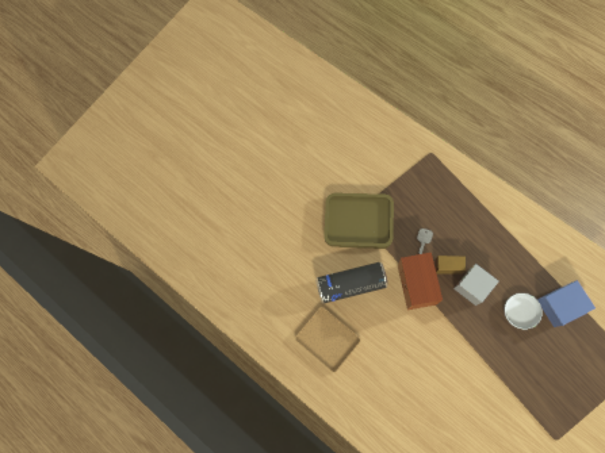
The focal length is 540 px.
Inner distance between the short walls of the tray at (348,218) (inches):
5
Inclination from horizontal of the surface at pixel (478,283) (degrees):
0
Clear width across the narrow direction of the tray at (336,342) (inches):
3
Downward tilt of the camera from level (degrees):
74
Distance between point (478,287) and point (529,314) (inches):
5
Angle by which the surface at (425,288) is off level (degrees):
0
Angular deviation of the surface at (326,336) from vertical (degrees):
90
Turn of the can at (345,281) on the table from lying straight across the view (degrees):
14
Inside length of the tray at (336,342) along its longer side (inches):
4
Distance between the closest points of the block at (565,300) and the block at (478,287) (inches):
3
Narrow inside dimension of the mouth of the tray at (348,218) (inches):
4
